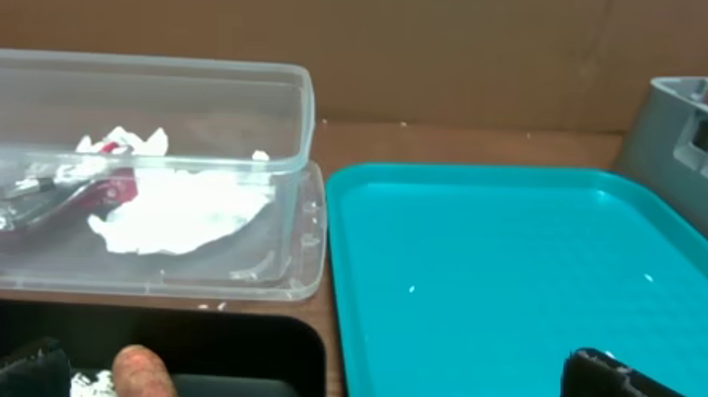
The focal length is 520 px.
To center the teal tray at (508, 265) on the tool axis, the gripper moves 14.3 centimetres to the right and 15.2 centimetres down.
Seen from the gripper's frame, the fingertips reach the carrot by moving 8.4 centimetres to the left, 12.6 centimetres down and 10.9 centimetres forward.
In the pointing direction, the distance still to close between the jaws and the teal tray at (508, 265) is 25.1 centimetres.
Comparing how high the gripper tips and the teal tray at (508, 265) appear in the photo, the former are lower.
